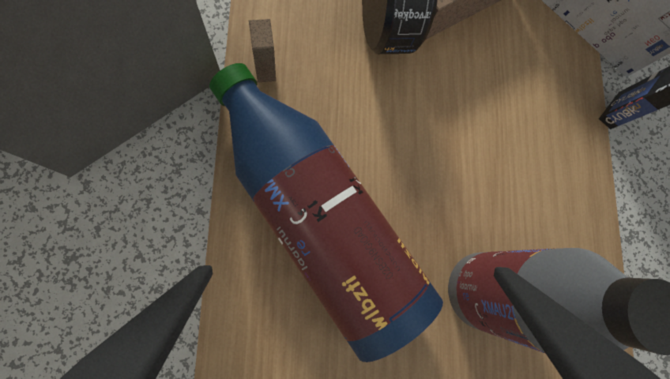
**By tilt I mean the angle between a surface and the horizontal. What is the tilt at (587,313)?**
60°

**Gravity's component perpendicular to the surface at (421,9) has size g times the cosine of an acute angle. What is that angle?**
49°

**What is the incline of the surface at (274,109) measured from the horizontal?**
36°

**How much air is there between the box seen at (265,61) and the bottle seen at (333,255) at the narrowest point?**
0.3 inches

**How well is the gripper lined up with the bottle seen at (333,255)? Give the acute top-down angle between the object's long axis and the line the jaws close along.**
55°

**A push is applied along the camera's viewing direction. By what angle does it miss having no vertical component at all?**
77°

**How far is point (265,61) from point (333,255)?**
5.8 inches

